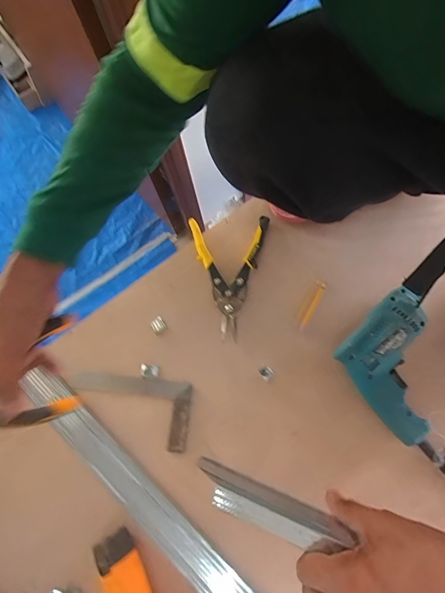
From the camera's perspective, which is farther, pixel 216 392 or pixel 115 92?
pixel 216 392

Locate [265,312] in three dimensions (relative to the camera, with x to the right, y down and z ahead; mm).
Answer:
(73, 26, 585)

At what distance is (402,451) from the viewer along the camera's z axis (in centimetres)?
52.4

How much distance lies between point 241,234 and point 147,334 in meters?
0.254

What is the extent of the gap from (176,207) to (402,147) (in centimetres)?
99.4

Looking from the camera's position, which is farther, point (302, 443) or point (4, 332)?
point (302, 443)

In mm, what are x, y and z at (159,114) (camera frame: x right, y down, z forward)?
(-68, -199, 363)

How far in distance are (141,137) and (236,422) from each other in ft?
1.412

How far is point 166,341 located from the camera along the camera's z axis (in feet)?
1.937

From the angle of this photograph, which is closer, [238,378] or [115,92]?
[115,92]

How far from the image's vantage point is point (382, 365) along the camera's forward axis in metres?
0.511

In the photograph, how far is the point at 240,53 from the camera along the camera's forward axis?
263 mm

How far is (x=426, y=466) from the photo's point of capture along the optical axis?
0.509 meters

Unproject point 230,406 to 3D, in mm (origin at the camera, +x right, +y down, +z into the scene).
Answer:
(13, 174, 559)

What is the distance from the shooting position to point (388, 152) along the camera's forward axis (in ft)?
1.028

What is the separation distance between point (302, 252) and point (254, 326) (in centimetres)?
15.8

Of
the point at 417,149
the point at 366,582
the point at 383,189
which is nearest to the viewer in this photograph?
the point at 366,582

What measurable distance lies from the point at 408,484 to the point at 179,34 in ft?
2.054

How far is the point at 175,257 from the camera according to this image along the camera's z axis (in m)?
0.642

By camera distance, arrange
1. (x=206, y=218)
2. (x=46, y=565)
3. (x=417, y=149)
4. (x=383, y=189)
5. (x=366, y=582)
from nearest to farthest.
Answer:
(x=366, y=582), (x=417, y=149), (x=383, y=189), (x=46, y=565), (x=206, y=218)

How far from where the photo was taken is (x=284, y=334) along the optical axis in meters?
0.581

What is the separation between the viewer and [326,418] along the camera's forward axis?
1.824 ft

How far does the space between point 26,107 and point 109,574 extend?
1882 millimetres
